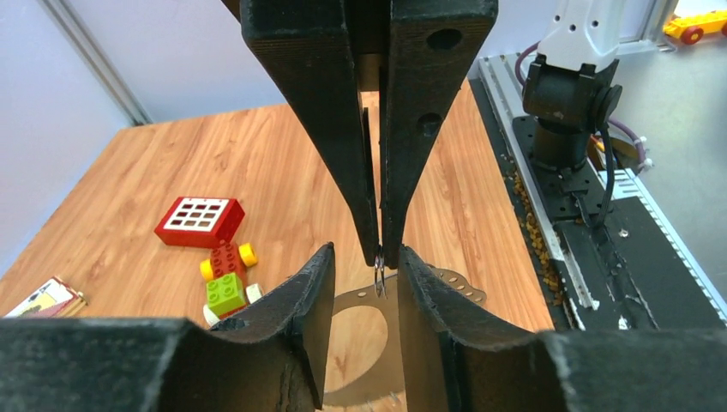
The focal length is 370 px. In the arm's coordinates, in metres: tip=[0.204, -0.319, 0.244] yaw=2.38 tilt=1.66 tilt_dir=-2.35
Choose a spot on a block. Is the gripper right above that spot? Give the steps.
Block: pixel (225, 300)
Spot straight below the gripper: (366, 252)
Error right in the picture ≈ -0.184 m
Error up in the picture ≈ 0.102 m, after correcting for the viewing angle (in raw pixels, the point is below the landing spot)
Picture right, in the arm's axes = (cos(yaw), sin(yaw)) = (cos(2.38), sin(2.38)) = (-0.724, 0.690)
Picture up, in the arm's axes = (-sin(yaw), cos(yaw)) = (-0.690, -0.724)
Move = error right * picture right + error up * picture up = -0.184 * (-0.724, 0.690) + 0.102 * (-0.690, -0.724) = (0.063, -0.201) m
Target = tip + move = (0.204, -0.319) + (0.063, -0.201) = (0.267, -0.520) m
Length of the move = sqrt(0.063^2 + (-0.201)^2) = 0.211 m
Lined up (within 0.02 m)? 0.211 >= 0.02, so no
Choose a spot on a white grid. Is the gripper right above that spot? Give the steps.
White grid: pixel (198, 212)
Spot straight below the gripper: (366, 252)
Error right in the picture ≈ -0.270 m
Error up in the picture ≈ 0.247 m
Picture right, in the arm's axes = (cos(yaw), sin(yaw)) = (cos(2.38), sin(2.38)) = (-0.724, 0.690)
Picture up, in the arm's axes = (-sin(yaw), cos(yaw)) = (-0.690, -0.724)
Move = error right * picture right + error up * picture up = -0.270 * (-0.724, 0.690) + 0.247 * (-0.690, -0.724) = (0.025, -0.365) m
Target = tip + move = (0.204, -0.319) + (0.025, -0.365) = (0.229, -0.684) m
Length of the move = sqrt(0.025^2 + (-0.365)^2) = 0.366 m
Lined up (within 0.02 m)? 0.366 >= 0.02, so no
